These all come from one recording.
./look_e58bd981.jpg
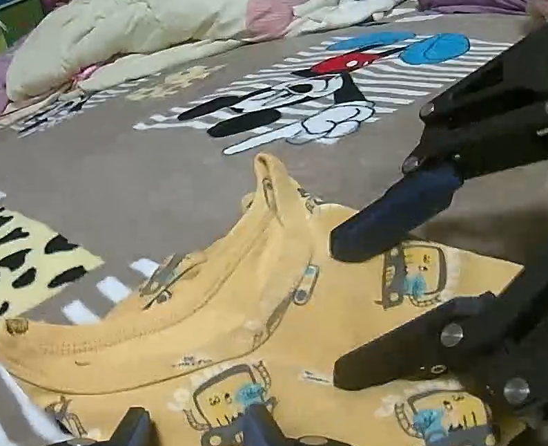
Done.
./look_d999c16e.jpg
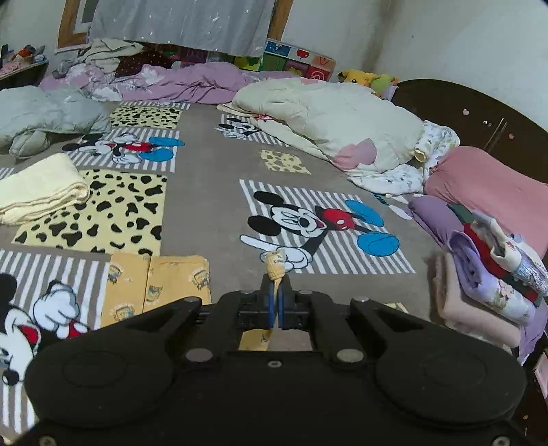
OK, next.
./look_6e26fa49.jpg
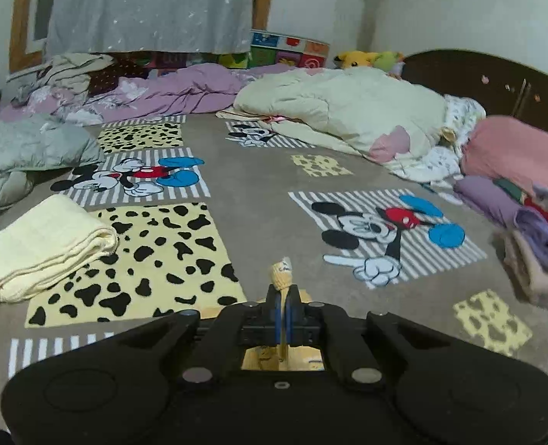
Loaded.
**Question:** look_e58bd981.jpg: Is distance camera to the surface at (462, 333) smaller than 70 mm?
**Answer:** No

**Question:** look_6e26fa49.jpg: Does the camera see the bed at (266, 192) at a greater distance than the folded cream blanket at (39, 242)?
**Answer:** Yes

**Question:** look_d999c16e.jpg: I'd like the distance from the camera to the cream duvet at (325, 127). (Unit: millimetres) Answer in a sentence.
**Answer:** The depth is 859 mm.

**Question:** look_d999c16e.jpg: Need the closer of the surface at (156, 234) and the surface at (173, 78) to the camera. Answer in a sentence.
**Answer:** The surface at (156, 234) is closer to the camera.

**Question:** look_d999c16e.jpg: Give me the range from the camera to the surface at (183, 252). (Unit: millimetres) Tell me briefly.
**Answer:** 396 mm.

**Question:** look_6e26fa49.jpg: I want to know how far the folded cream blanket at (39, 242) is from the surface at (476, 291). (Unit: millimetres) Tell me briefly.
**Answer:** Somewhere around 727 mm.

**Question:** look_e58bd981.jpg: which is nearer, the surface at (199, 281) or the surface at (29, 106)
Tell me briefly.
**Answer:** Should be the surface at (199, 281).

